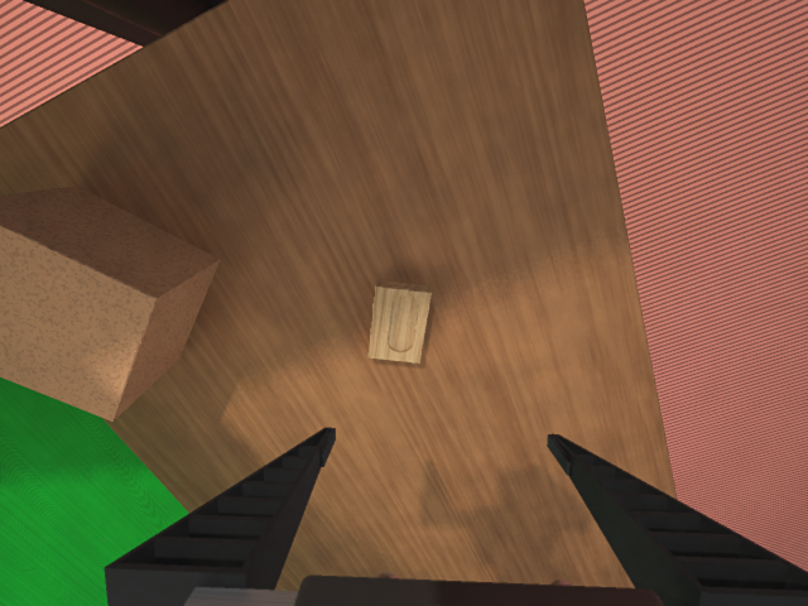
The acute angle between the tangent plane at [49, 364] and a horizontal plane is 0°.
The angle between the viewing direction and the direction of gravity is 23°.
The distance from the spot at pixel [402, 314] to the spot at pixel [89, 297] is 224 mm.
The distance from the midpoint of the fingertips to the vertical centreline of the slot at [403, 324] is 34 mm.
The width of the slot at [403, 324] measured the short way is 25 mm.
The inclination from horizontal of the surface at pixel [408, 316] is 0°.
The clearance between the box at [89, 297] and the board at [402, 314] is 138 mm.
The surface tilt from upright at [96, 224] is 0°.
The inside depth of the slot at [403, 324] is 4 mm.
